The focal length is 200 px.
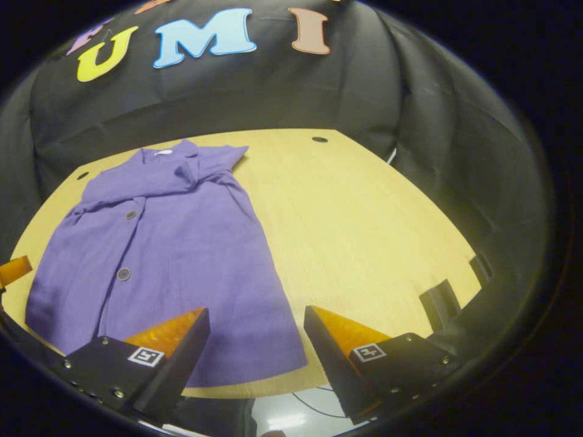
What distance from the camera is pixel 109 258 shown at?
0.595ft

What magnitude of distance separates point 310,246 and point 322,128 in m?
0.61

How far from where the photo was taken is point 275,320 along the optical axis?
17.6cm

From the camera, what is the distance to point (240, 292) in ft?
0.64

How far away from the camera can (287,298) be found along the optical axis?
0.656 ft

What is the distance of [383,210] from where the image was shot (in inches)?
13.03

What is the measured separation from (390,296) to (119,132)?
0.92m

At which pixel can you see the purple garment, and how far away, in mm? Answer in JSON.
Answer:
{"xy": [254, 364], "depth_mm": 135}

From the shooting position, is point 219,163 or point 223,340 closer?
point 223,340

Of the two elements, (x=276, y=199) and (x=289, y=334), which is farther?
(x=276, y=199)

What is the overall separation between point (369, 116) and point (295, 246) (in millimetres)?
667

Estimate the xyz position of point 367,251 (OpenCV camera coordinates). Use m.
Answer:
(0.110, 0.052, 0.260)

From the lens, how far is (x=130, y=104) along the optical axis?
1.259 feet

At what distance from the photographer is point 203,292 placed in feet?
0.62

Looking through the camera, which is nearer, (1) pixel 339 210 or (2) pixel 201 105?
(1) pixel 339 210

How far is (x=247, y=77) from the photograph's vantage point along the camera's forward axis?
1.519 ft

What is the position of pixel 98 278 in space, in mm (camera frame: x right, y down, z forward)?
(-261, 96, 155)

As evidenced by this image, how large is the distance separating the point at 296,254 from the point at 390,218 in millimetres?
190
